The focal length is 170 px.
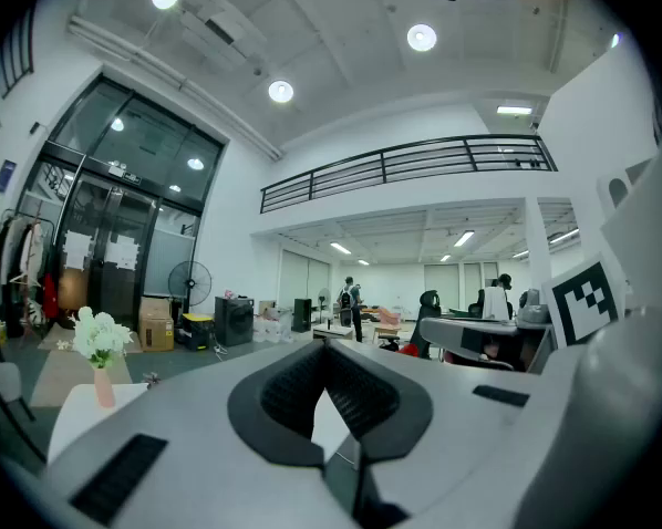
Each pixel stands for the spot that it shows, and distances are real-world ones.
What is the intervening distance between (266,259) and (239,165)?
2.909 m

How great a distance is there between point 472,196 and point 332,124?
4.026 meters

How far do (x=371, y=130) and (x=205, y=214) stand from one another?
455.3 cm

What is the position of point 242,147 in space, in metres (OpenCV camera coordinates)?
(-2.586, -3.462, 3.968)

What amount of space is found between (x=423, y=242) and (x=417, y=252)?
1.726m

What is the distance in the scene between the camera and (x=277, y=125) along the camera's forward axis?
13.162ft

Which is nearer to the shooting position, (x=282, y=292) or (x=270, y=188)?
(x=270, y=188)

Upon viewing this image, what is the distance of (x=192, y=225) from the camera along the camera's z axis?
3.195 metres

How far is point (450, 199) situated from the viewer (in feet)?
7.617

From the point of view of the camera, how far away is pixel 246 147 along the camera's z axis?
13.334 feet

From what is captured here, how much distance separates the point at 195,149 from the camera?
3.016 metres

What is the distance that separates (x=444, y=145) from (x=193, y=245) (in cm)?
589.4

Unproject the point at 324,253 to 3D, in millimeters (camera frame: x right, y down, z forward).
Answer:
(-295, -512, 8114)

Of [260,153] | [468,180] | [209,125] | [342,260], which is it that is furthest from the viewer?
[342,260]

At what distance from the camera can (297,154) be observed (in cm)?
446.5

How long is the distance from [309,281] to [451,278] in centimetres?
714.8

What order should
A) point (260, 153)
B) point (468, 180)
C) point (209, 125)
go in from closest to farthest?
1. point (468, 180)
2. point (209, 125)
3. point (260, 153)

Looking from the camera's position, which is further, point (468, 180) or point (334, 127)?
point (334, 127)

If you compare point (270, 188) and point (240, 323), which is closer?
point (240, 323)

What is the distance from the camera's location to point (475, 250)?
18.653 ft

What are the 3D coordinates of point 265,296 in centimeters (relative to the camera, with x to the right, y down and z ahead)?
(-200.3, 97.7, 486.8)

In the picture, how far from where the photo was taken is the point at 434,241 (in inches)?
196.91

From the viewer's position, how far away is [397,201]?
2.707 metres
